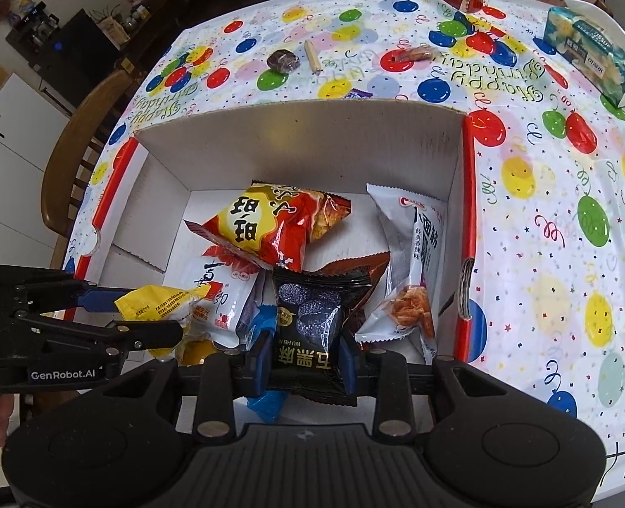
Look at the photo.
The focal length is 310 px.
1. Give me the depth of the red-and-yellow packet at (x=267, y=228). Answer in centimetres.
20.5 centimetres
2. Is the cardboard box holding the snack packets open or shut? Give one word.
Open
3. Depth comparison between the point at (x=282, y=59) and the yellow packet at (x=154, y=304): which is farther?
The point at (x=282, y=59)
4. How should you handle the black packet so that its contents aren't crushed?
Grip it gently, without squeezing hard.
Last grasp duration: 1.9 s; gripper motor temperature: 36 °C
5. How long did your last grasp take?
My last grasp took 1.9 s.
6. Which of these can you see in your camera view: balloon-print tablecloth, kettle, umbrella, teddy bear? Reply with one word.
Tablecloth
